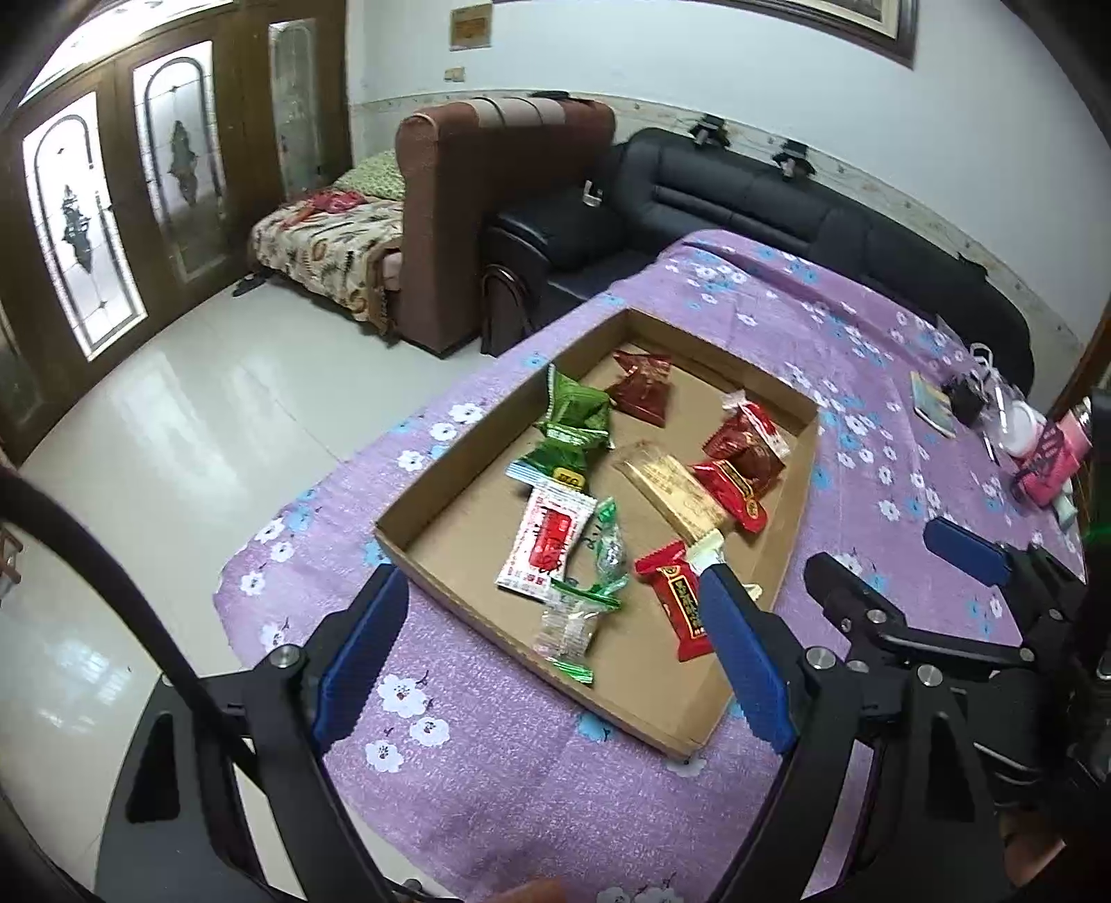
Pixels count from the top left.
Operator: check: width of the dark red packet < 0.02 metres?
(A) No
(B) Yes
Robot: (A)
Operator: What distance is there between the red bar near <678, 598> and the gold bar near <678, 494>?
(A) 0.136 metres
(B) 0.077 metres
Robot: (B)
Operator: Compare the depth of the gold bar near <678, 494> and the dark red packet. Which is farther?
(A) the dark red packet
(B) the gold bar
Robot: (A)
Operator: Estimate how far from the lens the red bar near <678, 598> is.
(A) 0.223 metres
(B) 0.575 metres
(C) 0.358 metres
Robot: (A)
